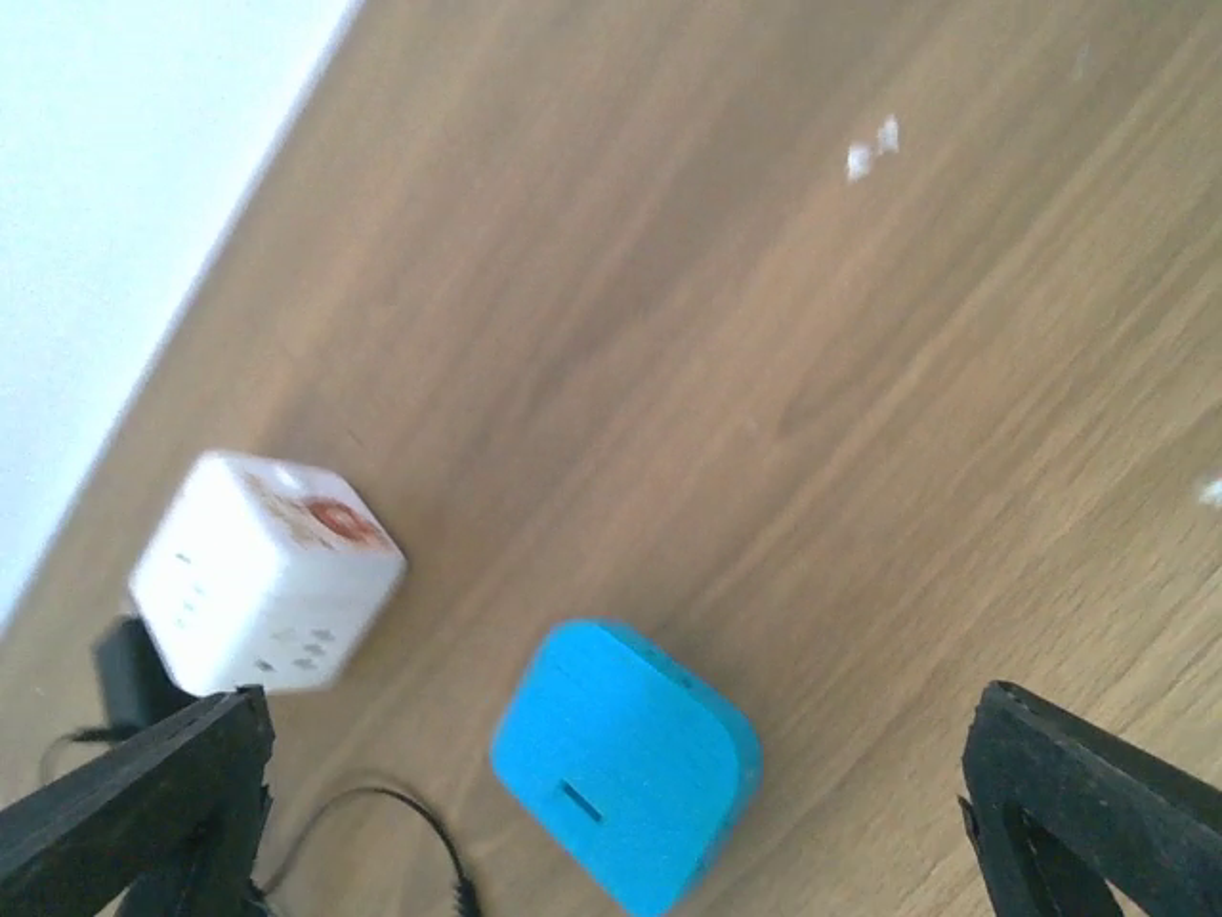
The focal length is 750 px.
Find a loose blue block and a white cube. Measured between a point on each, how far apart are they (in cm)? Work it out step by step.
Loose blue block: pixel (625, 765), depth ≈ 18.7 cm
White cube: pixel (268, 595), depth ≈ 21.8 cm
Difference across the image ≈ 11.0 cm
Depth difference = 21.8 − 18.7 = 3.1 cm
Distance = √(difference across the image² + depth difference²) = √(11.0² + 3.1²) = 11.4 cm
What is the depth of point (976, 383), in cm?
17.5
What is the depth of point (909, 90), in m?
0.195
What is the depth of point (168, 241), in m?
0.364
